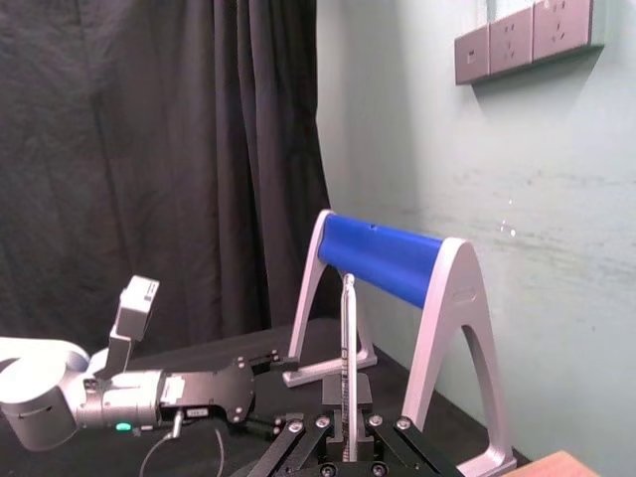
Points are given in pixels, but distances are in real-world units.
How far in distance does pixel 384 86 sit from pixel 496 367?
2.842 ft

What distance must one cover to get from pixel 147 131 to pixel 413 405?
1.120 meters

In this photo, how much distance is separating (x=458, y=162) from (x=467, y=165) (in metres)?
0.028

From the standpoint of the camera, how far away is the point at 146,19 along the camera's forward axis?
3.644 feet

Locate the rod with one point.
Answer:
[348, 338]

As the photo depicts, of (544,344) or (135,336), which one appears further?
(544,344)

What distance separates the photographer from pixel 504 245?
761 mm

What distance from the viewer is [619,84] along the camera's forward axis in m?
0.539

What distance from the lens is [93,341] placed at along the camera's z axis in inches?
50.24

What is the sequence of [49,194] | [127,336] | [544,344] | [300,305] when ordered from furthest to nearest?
[49,194] → [544,344] → [300,305] → [127,336]

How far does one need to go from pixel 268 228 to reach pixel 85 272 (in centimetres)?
69.5

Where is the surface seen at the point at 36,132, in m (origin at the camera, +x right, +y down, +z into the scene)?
(-0.850, -0.335, 1.154)

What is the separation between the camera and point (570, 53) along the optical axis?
0.568m

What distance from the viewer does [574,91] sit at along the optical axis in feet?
1.953

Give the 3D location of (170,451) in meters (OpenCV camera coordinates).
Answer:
(-0.191, 0.262, 0.491)

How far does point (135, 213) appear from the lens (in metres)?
1.207

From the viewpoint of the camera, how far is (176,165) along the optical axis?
1175mm

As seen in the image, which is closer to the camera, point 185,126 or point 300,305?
point 300,305
